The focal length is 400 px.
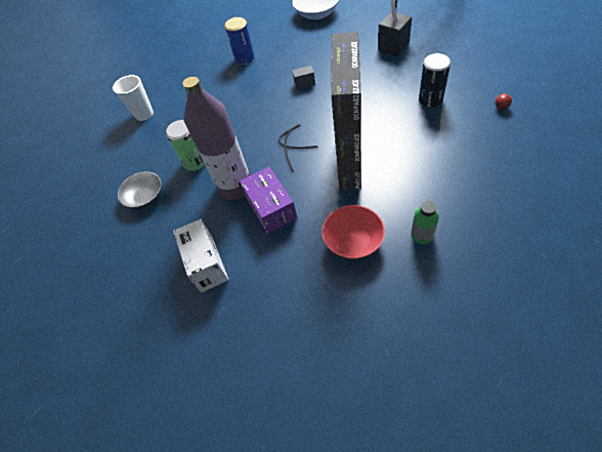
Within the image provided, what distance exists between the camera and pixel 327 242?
85.3 cm

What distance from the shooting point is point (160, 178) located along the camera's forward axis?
3.368 feet

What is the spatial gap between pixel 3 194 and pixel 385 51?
45.77 inches

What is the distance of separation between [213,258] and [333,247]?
0.251 metres

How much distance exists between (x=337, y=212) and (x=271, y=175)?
7.04 inches

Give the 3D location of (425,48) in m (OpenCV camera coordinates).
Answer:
(0.380, -0.540, 1.223)

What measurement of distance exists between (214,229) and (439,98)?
673 millimetres

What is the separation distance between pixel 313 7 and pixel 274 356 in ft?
3.961

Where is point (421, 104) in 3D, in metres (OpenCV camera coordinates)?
(0.326, -0.330, 1.087)

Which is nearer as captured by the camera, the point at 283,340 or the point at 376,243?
the point at 283,340

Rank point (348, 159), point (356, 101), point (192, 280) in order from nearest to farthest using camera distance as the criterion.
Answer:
1. point (356, 101)
2. point (192, 280)
3. point (348, 159)

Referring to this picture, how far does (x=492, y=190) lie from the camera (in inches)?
35.94

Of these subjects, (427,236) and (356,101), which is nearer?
(356,101)

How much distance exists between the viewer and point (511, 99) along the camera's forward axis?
3.335ft

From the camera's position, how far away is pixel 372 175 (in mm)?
982

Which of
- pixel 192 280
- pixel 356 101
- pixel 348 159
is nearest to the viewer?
pixel 356 101

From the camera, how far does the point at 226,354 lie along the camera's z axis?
788 mm

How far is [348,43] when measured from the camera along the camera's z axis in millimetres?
817

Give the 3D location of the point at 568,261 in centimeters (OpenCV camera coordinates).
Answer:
(53.7, 7.2, 79.6)

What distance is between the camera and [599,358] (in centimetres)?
69.4

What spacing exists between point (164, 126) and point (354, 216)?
2.122ft

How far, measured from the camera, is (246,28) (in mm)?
1213

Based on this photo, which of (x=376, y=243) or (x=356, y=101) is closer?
(x=356, y=101)
